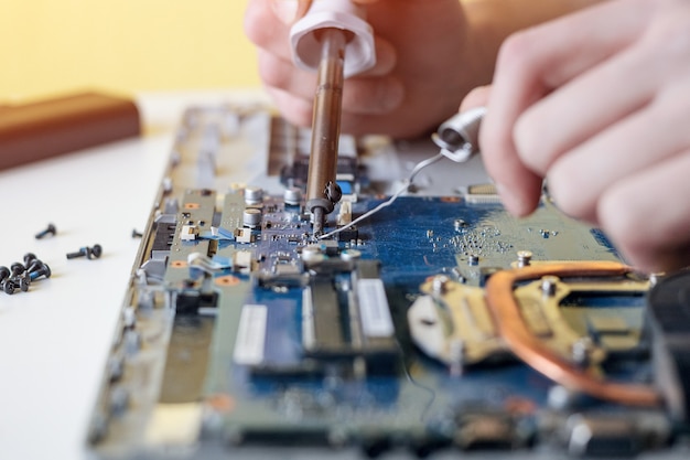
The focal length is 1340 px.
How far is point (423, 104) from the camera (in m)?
0.56
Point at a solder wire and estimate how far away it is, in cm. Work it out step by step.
Location: (390, 199)
Edge pixels: (317, 238), (442, 154)
Span in the image = sqrt((442 - 317)^2 + (238 - 154)^2) = 151 px
Physical span ≈ 5.5 cm
Distance from the camera = focal length * physical span / span in the image = 1340 * 5.5 / 151 = 48.8 cm
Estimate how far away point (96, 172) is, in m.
0.55
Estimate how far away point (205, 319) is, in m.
0.39
